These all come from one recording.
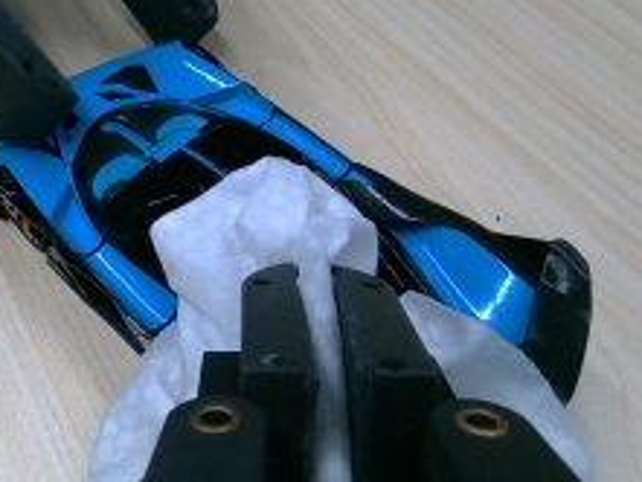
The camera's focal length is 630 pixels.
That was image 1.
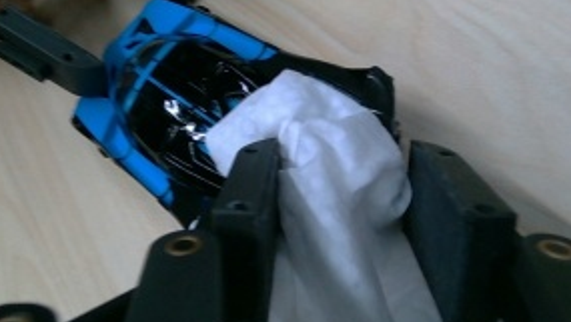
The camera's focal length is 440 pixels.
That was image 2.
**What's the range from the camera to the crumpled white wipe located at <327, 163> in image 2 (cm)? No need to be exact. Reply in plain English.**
Estimated at 9cm.

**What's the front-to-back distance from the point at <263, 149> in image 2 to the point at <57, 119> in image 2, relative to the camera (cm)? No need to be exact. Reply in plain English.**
13cm farther.

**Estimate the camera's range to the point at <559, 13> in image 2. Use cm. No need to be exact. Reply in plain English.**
Roughly 12cm from the viewpoint.

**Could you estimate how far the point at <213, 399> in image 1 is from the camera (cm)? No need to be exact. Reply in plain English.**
7cm or so.

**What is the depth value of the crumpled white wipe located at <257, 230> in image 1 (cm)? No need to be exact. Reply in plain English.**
That's 9cm.

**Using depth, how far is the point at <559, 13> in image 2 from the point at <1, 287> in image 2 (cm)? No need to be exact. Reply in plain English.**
Estimated: 24cm.

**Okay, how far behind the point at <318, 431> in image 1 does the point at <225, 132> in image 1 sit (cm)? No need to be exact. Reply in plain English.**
About 8cm.

